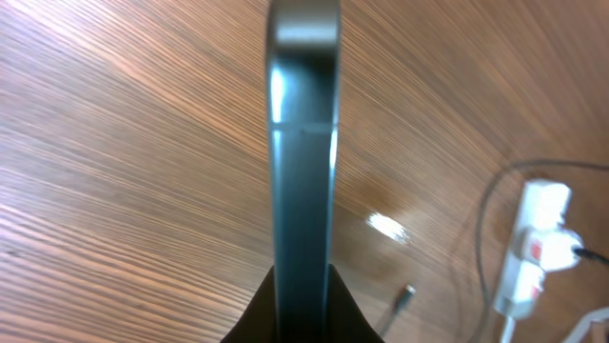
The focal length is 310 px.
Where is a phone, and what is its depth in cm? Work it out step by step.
Pixel: (304, 143)
Edge pixels: (270, 171), (334, 171)
Size in pixels = 334 - 270 = 64 px
True size: about 1.1 cm
Depth = focal length * true size / size in pixels = 310 * 1.1 / 64 = 5.3 cm
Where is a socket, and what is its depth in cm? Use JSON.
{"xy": [533, 252], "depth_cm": 39.8}
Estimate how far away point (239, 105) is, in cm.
26.2
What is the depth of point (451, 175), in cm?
36.5
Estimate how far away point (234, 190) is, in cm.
27.9
